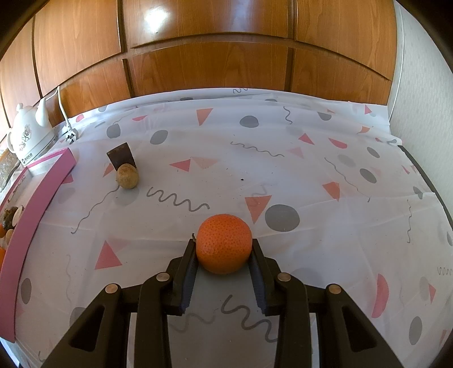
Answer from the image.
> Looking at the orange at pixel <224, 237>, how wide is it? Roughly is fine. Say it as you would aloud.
Thirty-four millimetres
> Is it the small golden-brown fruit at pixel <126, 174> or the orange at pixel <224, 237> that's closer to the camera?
The orange
